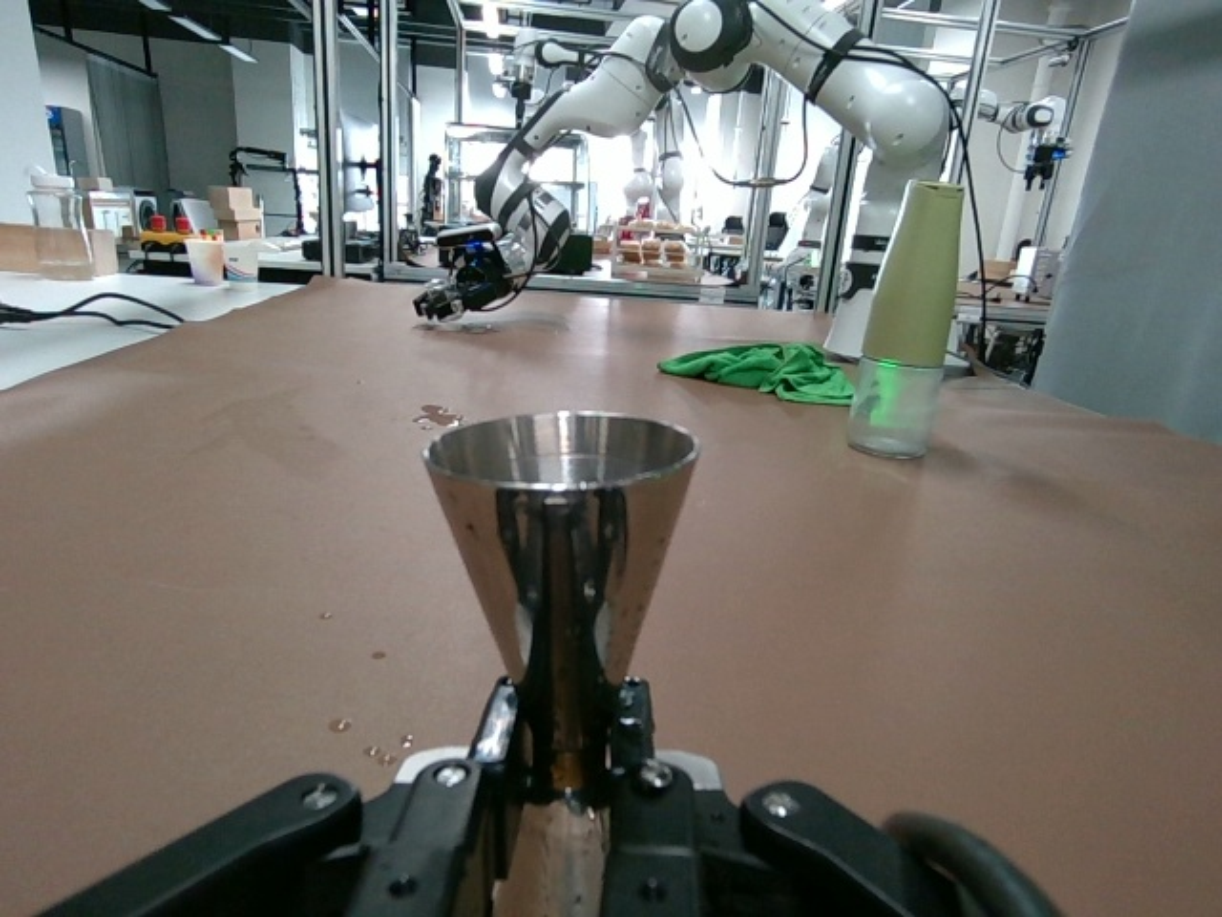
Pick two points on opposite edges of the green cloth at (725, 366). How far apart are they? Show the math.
True span ≈ 23.2 cm
Opposite edges: (661, 362), (844, 376)
Span in the image = √((844 - 661)² + (376 - 362)²) = 184 px
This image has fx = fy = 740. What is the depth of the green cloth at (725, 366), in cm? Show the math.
Distance = focal length · true span / span in the image = 740 · 23.2 / 184 = 93.3 cm
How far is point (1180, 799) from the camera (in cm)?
26.6
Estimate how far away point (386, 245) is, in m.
2.334
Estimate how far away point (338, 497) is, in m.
0.476
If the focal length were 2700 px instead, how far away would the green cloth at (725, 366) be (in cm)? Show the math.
Distance = focal length · true span / span in the image = 2700 · 23.2 / 184 = 340.4 cm
